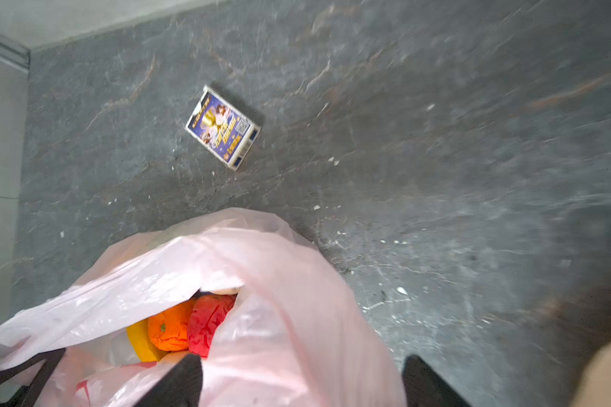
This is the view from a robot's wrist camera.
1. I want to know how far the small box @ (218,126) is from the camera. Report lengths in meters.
0.316m
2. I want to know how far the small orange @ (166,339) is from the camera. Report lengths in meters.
0.302m
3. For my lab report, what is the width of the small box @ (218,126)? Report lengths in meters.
0.060m
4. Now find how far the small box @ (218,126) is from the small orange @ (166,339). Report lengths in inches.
10.0in
